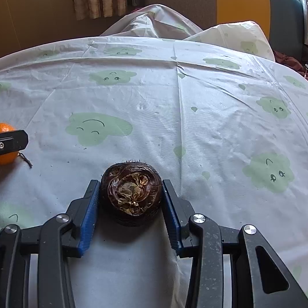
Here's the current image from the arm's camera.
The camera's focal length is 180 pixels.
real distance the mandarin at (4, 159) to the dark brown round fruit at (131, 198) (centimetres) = 12.3
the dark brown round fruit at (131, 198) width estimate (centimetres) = 3.9
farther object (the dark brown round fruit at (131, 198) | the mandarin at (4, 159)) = mandarin
